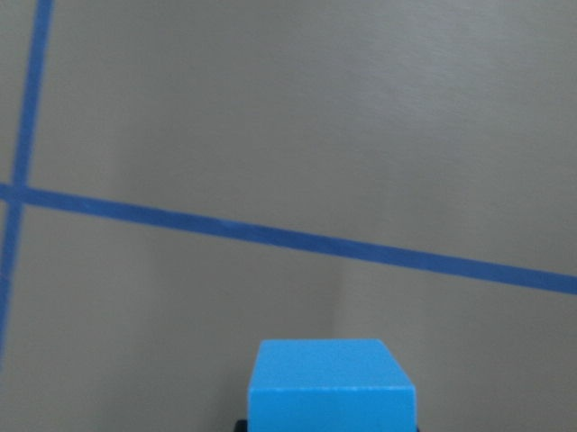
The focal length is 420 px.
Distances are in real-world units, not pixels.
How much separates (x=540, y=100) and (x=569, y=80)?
0.067 ft

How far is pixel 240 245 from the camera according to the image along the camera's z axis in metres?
0.241

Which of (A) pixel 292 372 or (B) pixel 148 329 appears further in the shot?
(B) pixel 148 329

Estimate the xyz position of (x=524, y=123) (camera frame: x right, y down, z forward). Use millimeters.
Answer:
(136, -53, 240)

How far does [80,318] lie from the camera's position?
243mm

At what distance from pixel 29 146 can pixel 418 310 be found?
249mm

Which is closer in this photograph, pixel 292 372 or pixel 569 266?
pixel 292 372

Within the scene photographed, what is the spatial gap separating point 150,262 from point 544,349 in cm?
23.1

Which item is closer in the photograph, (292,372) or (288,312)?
(292,372)

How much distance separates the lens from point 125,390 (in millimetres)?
241

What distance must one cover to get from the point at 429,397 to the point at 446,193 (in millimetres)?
117

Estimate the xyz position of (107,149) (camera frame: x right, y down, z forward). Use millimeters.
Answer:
(-107, -38, 247)

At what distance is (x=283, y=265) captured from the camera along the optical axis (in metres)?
0.240

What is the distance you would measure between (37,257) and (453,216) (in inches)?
9.64

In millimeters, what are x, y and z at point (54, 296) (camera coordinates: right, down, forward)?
(-138, 48, 245)

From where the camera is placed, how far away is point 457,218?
238 mm

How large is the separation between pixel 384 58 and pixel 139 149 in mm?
154

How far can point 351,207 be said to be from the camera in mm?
241

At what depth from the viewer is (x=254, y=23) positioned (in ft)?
0.807

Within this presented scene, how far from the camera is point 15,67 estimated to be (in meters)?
0.251

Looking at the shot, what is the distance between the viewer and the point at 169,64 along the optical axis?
247mm
